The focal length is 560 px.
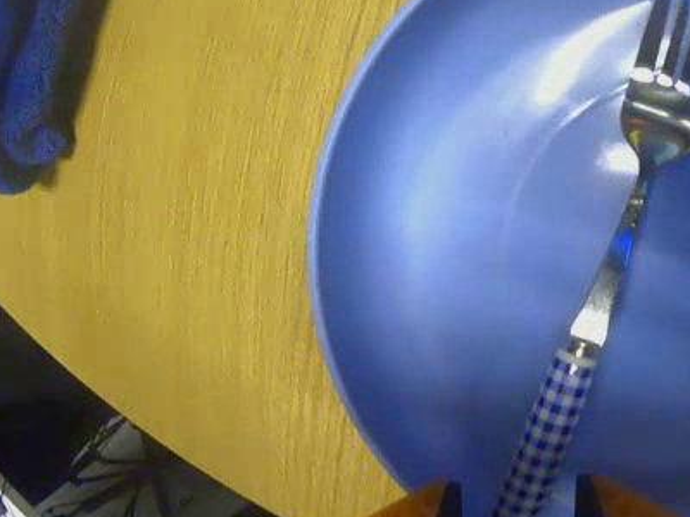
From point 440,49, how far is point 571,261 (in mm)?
67

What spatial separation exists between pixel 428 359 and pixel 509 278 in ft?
0.108

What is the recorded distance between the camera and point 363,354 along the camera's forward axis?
141mm

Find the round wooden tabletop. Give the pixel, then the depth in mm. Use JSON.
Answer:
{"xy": [235, 69], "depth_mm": 194}

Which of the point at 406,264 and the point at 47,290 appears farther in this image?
the point at 47,290

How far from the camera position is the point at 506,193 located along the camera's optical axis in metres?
0.135

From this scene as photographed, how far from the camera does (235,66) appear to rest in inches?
7.61

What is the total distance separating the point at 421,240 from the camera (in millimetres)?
145

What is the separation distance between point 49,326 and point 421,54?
1.020 ft

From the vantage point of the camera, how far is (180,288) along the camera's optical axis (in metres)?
0.234

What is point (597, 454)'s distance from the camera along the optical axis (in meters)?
0.134

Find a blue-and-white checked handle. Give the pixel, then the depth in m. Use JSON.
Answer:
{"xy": [537, 467], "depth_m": 0.122}

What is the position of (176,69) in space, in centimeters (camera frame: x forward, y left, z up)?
(21.2, 7.3, 8.4)

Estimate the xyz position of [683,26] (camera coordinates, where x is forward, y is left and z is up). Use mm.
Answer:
(100, -72, 62)

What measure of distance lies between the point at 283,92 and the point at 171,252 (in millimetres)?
93

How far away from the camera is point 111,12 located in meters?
0.236

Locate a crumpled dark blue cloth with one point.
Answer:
(11, 35)

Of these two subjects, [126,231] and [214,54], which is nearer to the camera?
[214,54]

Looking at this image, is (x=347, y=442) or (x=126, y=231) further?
(x=126, y=231)

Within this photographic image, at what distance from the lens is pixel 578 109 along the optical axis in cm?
12.1
